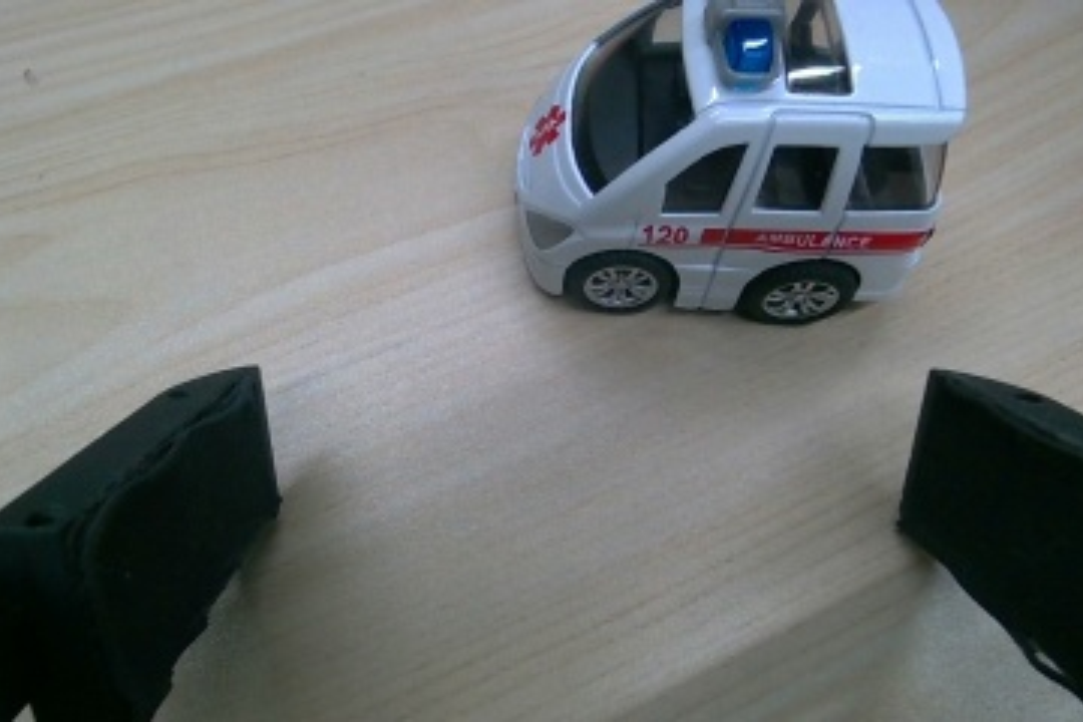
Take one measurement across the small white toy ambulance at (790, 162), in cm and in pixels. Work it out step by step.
Physical size ≈ 5.9 cm
Edge pixels: (518, 162), (943, 162)
Size in the image = 943 − 518 = 425 px
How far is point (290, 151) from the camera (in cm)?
12.8
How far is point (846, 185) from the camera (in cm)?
8.5
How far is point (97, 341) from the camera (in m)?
0.110
